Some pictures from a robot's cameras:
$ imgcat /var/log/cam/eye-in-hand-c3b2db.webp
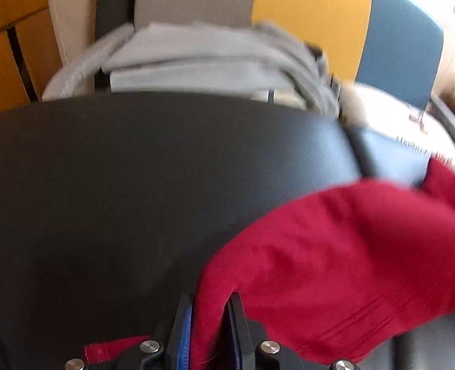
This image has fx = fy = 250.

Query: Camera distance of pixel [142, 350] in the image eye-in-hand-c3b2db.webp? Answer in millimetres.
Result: 63 mm.
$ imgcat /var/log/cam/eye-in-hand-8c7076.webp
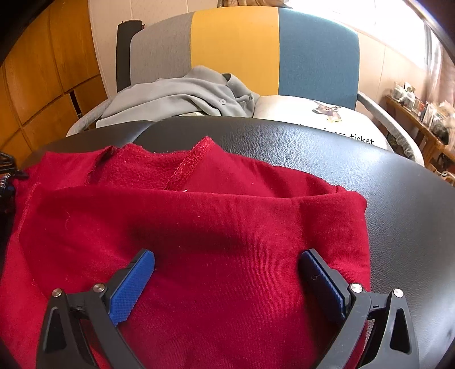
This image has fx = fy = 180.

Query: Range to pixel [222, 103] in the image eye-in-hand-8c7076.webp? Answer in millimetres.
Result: 532 mm.
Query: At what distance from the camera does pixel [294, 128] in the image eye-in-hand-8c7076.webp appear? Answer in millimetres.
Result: 237 mm.
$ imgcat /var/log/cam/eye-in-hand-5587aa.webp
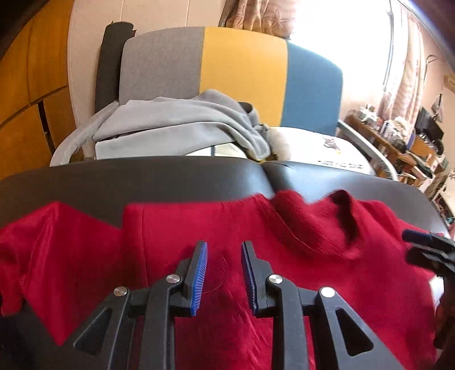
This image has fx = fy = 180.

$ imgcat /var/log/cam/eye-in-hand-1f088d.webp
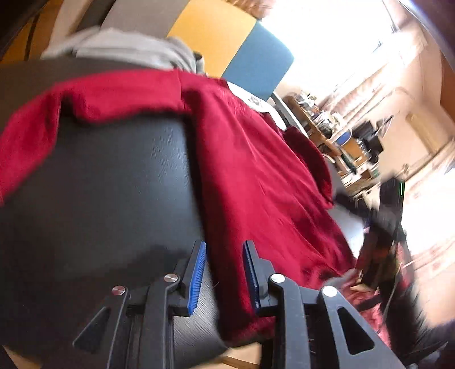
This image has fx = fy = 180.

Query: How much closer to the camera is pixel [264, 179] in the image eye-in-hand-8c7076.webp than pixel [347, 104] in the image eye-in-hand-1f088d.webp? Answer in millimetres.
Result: 1068 mm.
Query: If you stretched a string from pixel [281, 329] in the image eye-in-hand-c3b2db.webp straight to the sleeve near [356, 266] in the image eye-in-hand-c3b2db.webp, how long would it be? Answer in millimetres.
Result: 74 mm.
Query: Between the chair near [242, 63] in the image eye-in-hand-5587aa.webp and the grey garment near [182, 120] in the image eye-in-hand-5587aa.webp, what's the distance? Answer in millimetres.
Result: 401 mm.
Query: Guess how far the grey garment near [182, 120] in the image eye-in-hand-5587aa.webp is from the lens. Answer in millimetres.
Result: 492 mm.
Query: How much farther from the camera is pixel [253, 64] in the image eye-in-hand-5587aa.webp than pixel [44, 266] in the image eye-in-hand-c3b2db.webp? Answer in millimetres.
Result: 439 mm.
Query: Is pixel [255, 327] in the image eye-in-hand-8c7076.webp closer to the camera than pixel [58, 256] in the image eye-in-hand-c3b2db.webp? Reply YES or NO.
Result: YES.
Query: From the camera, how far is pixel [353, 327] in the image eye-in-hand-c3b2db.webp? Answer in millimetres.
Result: 120 mm.
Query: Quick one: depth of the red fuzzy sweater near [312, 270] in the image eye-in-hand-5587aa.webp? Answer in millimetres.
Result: 132 mm.
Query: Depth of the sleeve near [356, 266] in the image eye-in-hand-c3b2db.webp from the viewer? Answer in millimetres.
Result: 152 mm.
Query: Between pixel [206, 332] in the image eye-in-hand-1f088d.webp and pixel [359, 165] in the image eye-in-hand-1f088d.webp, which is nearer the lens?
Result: Pixel [206, 332] in the image eye-in-hand-1f088d.webp.
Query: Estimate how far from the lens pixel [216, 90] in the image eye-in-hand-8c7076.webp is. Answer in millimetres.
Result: 528 mm.
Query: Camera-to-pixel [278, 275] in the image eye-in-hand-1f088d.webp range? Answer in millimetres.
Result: 78 mm.
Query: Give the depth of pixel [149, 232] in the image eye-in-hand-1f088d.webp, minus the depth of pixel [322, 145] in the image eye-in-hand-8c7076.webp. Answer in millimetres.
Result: -63 mm.
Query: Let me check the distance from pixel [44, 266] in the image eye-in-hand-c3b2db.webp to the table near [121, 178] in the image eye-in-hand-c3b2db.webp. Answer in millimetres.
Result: 103 mm.
